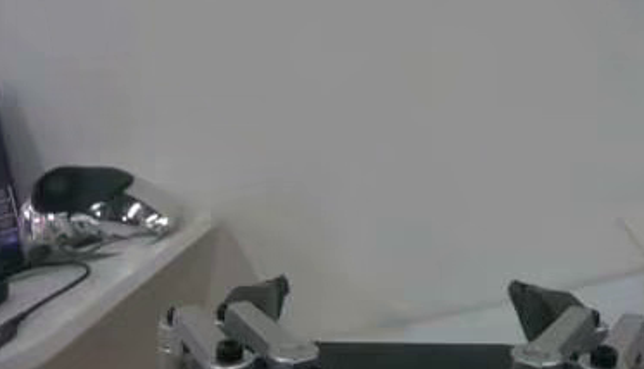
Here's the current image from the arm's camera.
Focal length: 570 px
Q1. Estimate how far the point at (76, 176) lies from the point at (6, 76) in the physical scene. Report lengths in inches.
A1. approximately 7.6 in

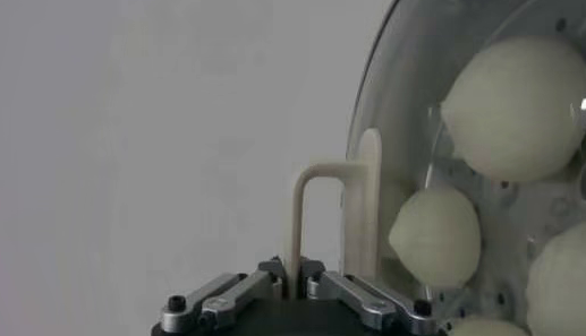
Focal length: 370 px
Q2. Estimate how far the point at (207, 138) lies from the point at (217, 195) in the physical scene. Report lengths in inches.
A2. approximately 3.1 in

